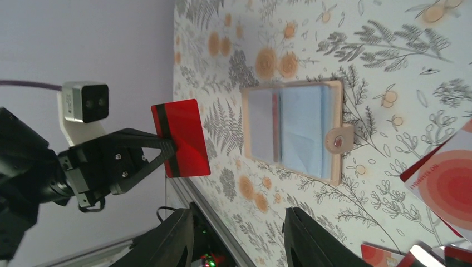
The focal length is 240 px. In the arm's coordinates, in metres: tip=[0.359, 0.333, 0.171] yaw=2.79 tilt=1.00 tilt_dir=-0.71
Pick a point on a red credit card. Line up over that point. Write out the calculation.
Red credit card: at (177, 122)
Where the gripper would land: (416, 160)
Error right in the image ≈ -0.174 m
Error up in the image ≈ 0.026 m
Image right, in the arm's axes = (cos(yaw), sin(yaw)) = (cos(2.79), sin(2.79)) = (-0.939, 0.344)
Image up, in the arm's axes = (-sin(yaw), cos(yaw)) = (-0.344, -0.939)
Move = error right × image right + error up × image up = -0.174 × (-0.939, 0.344) + 0.026 × (-0.344, -0.939) = (0.154, -0.084) m
Goal = tip + move = (0.359, 0.333) + (0.154, -0.084) = (0.513, 0.249) m
Length of the move = √(0.154² + (-0.084)²) = 0.175 m
Lined up already (within 0.02 m)? 0.175 ≥ 0.02, so no
